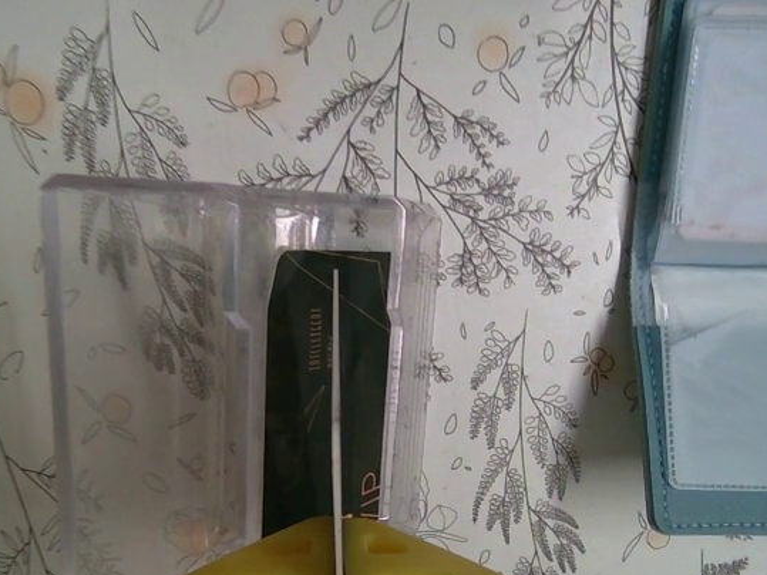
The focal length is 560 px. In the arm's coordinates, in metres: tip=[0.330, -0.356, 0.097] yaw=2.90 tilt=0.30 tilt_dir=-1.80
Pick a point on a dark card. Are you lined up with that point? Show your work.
Dark card: pixel (298, 404)
Going straight down, the gripper lands at: (339, 475)
Offset right in the image ≈ -0.009 m
Offset up in the image ≈ 0.016 m
Image right, in the arm's axes = (cos(yaw), sin(yaw)) = (cos(2.90), sin(2.90)) = (-0.971, 0.239)
Image up, in the arm's axes = (-sin(yaw), cos(yaw)) = (-0.239, -0.971)
Move = offset right * image right + offset up * image up = -0.009 * (-0.971, 0.239) + 0.016 * (-0.239, -0.971) = (0.005, -0.018) m
Goal = tip + move = (0.330, -0.356) + (0.005, -0.018) = (0.335, -0.374) m
Length of the move = sqrt(0.005^2 + (-0.018)^2) = 0.019 m
Lined up (within 0.02 m)? 0.019 < 0.02, so yes
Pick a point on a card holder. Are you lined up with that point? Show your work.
Card holder: pixel (705, 252)
Going straight down, the gripper lands at: (339, 475)
Offset right in the image ≈ 0.103 m
Offset up in the image ≈ 0.049 m
Image right, in the arm's axes = (cos(yaw), sin(yaw)) = (cos(2.90), sin(2.90)) = (-0.971, 0.239)
Image up, in the arm's axes = (-sin(yaw), cos(yaw)) = (-0.239, -0.971)
Move = offset right * image right + offset up * image up = 0.103 * (-0.971, 0.239) + 0.049 * (-0.239, -0.971) = (-0.112, -0.023) m
Goal = tip + move = (0.330, -0.356) + (-0.112, -0.023) = (0.218, -0.379) m
Length of the move = sqrt((-0.112)^2 + (-0.023)^2) = 0.114 m
Lined up (within 0.02 m)? 0.114 >= 0.02, so no
